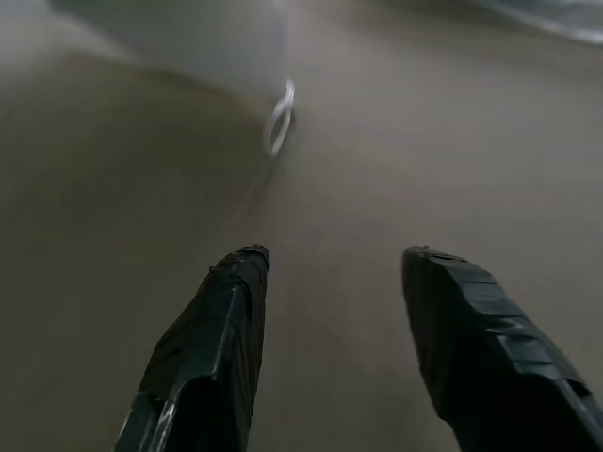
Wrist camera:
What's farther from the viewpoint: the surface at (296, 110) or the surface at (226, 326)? the surface at (296, 110)
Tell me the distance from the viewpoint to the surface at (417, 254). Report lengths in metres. 0.088 m
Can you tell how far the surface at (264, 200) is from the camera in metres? 0.167 m
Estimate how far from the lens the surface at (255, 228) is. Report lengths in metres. 0.157 m
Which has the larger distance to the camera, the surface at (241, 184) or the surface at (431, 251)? the surface at (241, 184)
